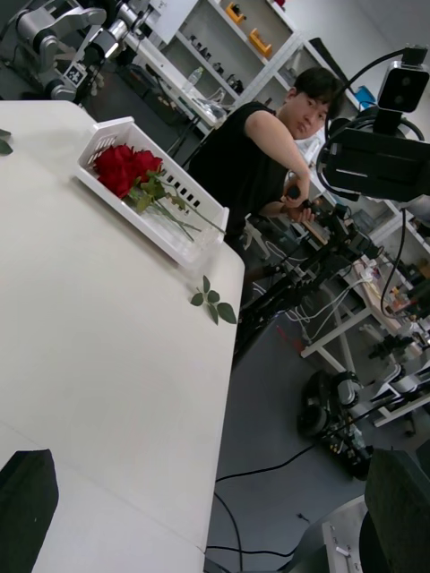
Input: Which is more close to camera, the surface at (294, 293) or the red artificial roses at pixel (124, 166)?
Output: red artificial roses at pixel (124, 166)
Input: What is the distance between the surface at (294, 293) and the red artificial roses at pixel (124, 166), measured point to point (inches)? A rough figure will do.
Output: 26
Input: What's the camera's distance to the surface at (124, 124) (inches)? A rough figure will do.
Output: 34
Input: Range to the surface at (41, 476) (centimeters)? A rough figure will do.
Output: 10
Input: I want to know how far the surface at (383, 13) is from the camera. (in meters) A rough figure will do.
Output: 4.50
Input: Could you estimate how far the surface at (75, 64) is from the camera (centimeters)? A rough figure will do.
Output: 175
